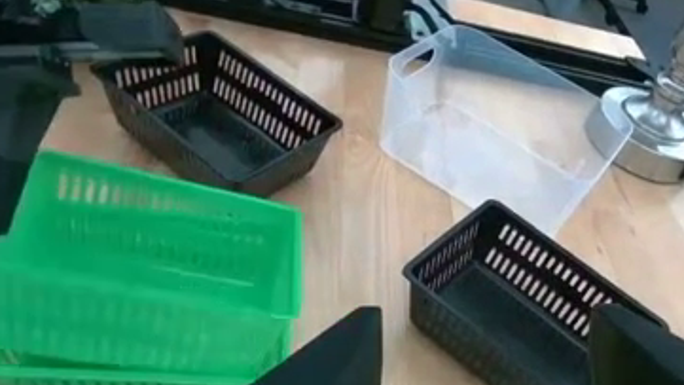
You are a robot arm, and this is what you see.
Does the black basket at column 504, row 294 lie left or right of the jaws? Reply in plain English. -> Right, I think.
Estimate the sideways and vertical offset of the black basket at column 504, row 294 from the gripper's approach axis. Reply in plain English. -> Go 4.8 cm right and 15.5 cm down.
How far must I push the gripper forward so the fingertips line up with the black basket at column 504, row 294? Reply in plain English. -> Approx. 31.4 cm.
